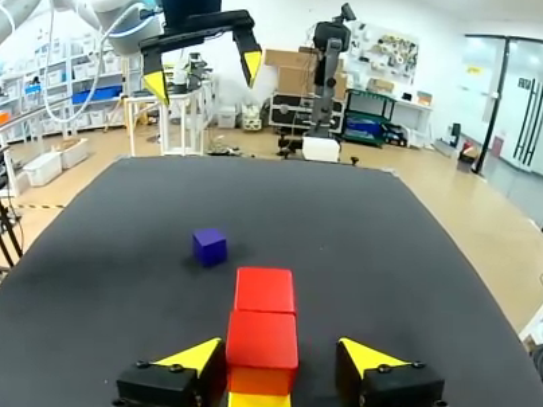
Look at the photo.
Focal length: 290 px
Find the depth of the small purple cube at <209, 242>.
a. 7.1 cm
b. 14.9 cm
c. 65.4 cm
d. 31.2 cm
d
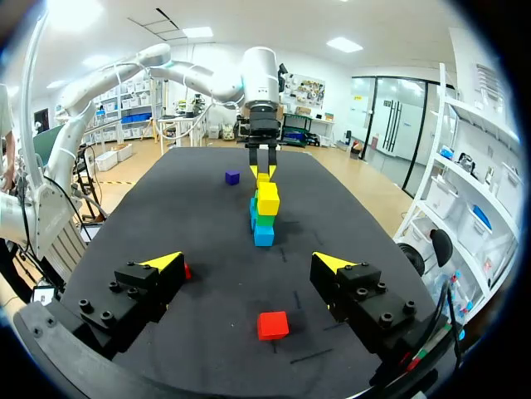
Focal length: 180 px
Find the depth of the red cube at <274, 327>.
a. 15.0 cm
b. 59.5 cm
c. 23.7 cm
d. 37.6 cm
a
